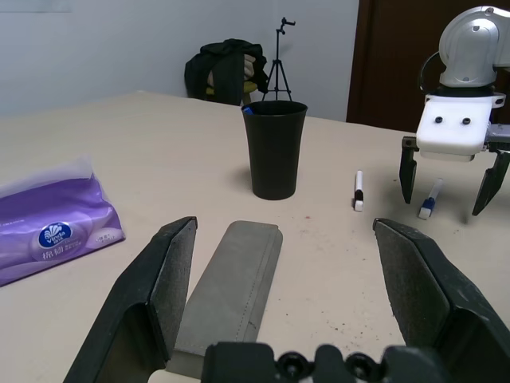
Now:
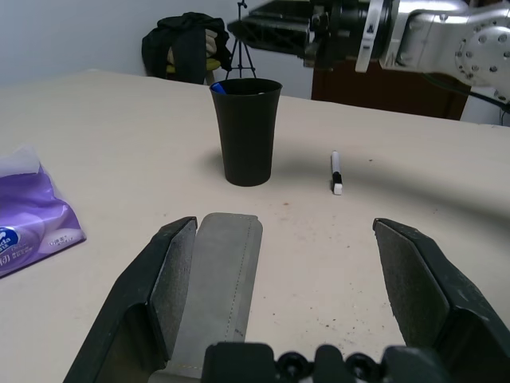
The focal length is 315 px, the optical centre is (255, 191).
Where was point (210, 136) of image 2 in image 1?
[242, 153]
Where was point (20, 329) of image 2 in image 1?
[67, 309]
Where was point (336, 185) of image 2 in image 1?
[357, 202]
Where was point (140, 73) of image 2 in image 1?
[182, 94]
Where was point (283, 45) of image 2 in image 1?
moved
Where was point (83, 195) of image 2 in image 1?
[125, 201]
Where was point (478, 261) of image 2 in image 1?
[495, 281]
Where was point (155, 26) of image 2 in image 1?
[198, 52]
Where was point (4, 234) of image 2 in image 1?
[60, 228]
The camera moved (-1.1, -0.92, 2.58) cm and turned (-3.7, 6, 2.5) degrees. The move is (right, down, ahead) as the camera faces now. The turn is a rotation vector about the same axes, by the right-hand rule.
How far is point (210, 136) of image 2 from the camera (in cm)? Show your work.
In image 1: (242, 153)
Lens distortion: small
Without the rotation = (242, 153) rotated by (3.7, -6, -2.5) degrees = (206, 133)
Parallax in x = 206 − 210 = -4 px, too small to triangulate
Depth by eye ≈ 52.6 cm
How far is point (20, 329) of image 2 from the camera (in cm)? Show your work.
In image 1: (67, 309)
Lens distortion: small
Without the rotation = (67, 309) rotated by (3.7, -6, -2.5) degrees = (30, 303)
Parallax in y = 303 − 329 = -26 px
Pixels from centre = 303 − 191 = 112 px
Depth = (focal length × move down − pixels from centre × move ahead) ÷ parallax = (315 × (-0.92) − 112 × 2.58) ÷ (-26) = (-289.8 − 288.96) ÷ (-26) = -578.76 ÷ (-26) = 22.3 cm
